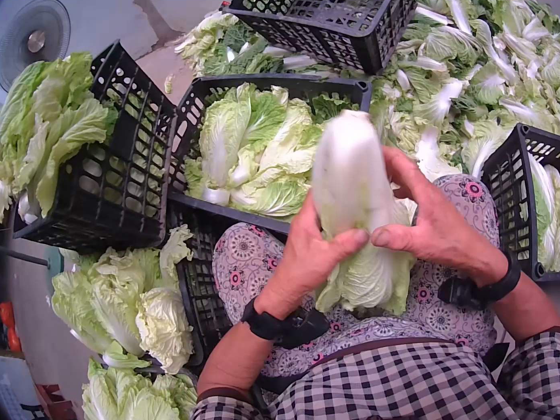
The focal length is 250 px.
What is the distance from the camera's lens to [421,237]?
0.630 ft

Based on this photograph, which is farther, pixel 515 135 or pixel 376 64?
pixel 376 64

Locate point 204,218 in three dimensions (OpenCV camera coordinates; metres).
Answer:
(-0.205, 0.023, 0.649)

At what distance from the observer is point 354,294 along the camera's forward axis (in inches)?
10.74

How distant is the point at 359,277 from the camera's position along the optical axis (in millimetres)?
254

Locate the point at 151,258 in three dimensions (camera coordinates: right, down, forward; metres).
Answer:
(-0.273, 0.101, 0.465)

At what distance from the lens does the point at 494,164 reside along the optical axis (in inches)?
17.77

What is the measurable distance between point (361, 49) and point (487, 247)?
494mm

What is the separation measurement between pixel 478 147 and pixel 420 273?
0.530 m

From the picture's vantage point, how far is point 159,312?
356 millimetres

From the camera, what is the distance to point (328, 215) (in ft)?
0.743

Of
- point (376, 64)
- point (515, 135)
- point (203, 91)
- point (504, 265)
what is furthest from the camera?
point (203, 91)

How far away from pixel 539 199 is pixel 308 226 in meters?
0.500

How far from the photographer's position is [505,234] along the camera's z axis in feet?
1.291

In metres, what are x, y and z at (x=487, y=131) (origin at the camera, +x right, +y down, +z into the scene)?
(0.627, -0.245, 0.537)

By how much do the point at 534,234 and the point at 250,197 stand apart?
0.587 m

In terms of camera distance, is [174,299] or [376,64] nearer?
[174,299]

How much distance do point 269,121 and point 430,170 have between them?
45.2 centimetres

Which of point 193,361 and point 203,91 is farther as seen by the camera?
point 203,91

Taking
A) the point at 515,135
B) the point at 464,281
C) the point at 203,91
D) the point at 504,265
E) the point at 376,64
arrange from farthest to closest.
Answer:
the point at 203,91
the point at 376,64
the point at 515,135
the point at 464,281
the point at 504,265

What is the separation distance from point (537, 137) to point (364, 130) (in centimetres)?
50.2

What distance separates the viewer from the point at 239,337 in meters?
0.261

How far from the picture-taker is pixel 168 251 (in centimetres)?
47.6
